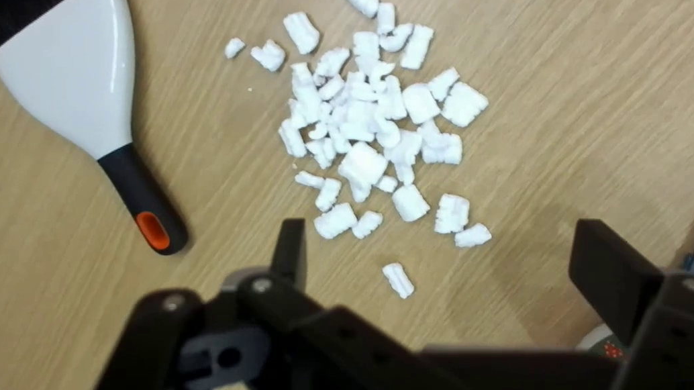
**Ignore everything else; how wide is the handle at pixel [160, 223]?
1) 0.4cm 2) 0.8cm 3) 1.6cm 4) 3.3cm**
4)

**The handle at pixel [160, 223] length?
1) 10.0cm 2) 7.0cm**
1)

